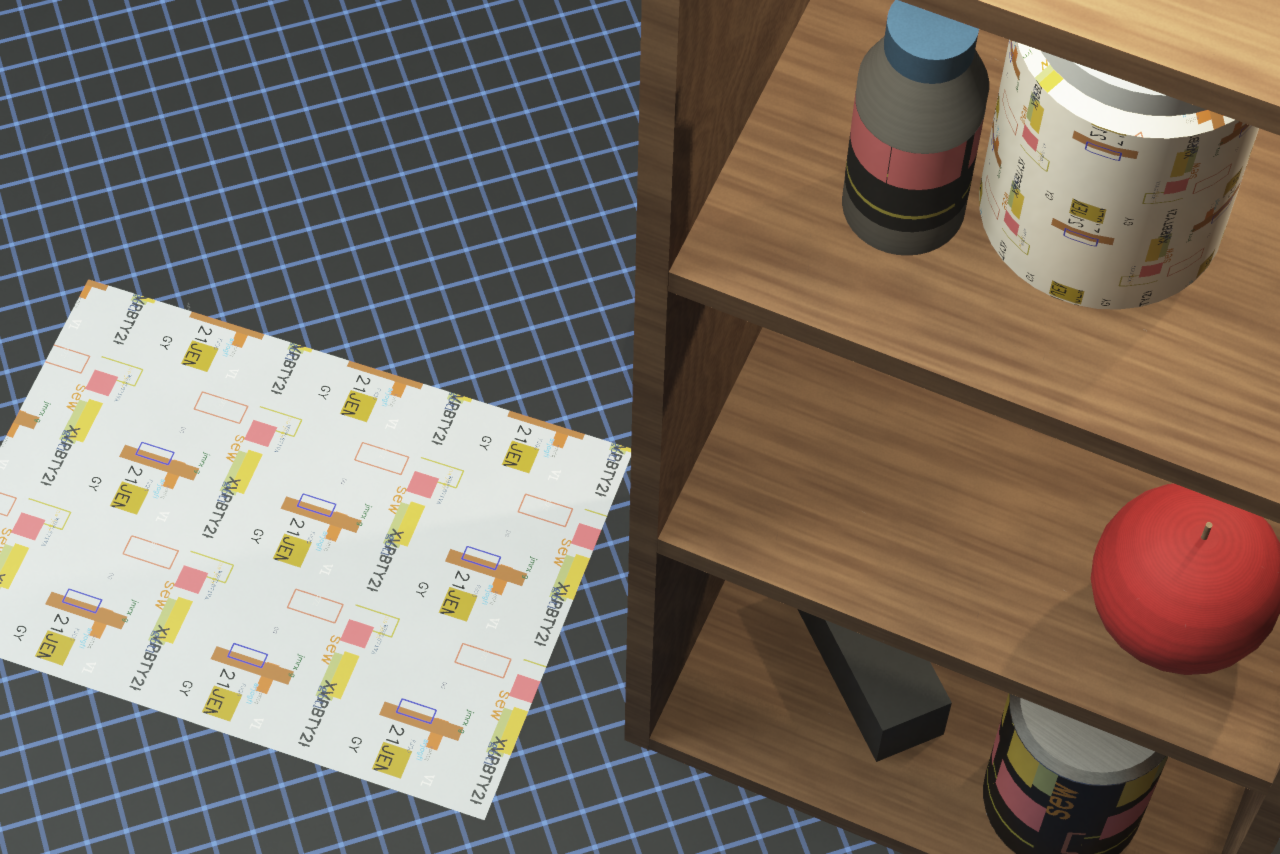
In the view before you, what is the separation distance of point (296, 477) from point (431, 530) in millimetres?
74

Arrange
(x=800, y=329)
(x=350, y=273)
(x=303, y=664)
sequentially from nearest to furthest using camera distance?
(x=800, y=329), (x=303, y=664), (x=350, y=273)

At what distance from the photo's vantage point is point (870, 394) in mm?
1251

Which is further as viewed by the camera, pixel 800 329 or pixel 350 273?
pixel 350 273

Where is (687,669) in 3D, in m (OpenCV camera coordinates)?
(0.023, 0.115, 1.410)

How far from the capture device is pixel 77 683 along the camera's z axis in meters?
1.415

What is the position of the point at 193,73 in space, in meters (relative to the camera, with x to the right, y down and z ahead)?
(-0.239, -0.190, 1.593)

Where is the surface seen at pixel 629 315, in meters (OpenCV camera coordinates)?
(-0.005, -0.057, 1.522)

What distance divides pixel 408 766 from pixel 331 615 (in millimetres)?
88

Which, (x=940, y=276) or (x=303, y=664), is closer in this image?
(x=940, y=276)

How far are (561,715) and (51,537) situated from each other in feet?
0.877

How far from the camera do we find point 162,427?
148.5 cm

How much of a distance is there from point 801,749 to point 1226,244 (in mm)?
424

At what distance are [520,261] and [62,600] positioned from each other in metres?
0.293

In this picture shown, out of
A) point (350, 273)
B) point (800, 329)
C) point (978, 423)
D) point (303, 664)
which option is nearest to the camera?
point (800, 329)

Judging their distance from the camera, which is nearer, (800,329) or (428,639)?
(800,329)

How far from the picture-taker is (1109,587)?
1.155 meters

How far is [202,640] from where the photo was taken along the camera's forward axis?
142.7 cm

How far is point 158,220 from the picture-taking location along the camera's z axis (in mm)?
1546

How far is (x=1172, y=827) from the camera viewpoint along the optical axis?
1373 millimetres

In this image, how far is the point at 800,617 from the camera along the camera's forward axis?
1.424 meters

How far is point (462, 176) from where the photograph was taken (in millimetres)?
1563

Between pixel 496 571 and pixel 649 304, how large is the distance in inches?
16.05
